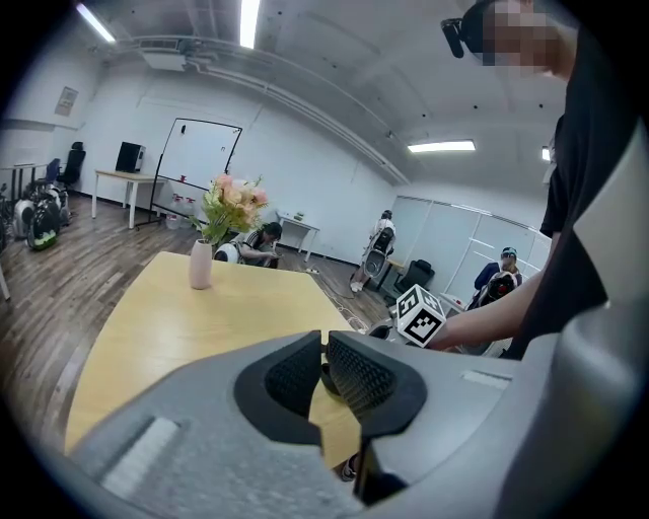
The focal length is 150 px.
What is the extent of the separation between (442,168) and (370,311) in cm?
378.9

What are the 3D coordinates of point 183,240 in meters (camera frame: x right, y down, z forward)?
(-2.191, -0.253, 1.877)

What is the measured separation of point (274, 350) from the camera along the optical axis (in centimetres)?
7.1

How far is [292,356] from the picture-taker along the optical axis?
0.226ft

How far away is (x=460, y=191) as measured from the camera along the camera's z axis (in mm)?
2492

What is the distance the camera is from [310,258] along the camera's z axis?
11.665ft

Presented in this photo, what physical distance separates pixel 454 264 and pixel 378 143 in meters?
3.23

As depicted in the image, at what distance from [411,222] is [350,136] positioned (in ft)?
8.13

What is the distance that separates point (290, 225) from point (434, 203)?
341.8 centimetres

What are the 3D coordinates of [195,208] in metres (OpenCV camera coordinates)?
(-2.437, -0.924, 2.323)

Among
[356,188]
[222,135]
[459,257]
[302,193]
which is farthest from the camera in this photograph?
[356,188]

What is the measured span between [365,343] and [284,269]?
2.50 m

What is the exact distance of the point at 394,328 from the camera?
11.01 inches

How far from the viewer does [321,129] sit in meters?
2.85

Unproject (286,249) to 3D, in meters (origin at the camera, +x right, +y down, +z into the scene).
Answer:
(-0.874, -0.166, 3.498)

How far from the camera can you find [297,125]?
8.619ft

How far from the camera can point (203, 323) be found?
262mm

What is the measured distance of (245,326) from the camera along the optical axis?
0.31 meters

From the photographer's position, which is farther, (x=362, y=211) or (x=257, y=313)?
(x=362, y=211)

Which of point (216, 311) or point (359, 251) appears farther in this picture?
point (359, 251)

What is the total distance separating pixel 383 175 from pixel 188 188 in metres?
4.69

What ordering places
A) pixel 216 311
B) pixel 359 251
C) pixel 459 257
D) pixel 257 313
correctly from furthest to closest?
pixel 359 251 > pixel 459 257 > pixel 257 313 > pixel 216 311

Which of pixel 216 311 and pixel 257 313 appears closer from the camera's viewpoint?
pixel 216 311
